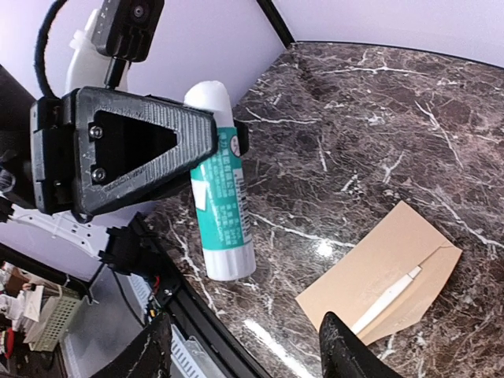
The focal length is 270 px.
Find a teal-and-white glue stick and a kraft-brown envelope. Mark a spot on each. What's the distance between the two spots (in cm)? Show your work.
Teal-and-white glue stick: pixel (217, 183), depth ≈ 10.4 cm
Kraft-brown envelope: pixel (403, 242), depth ≈ 32.9 cm
Offset in the image plane ≈ 24.5 cm
Depth offset = 32.9 − 10.4 = 22.5 cm
Total distance = √(offset in the image plane² + depth offset²) = √(24.5² + 22.5²) = 33.3 cm
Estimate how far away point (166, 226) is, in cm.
62.6
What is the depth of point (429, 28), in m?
0.43
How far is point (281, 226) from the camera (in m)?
0.46
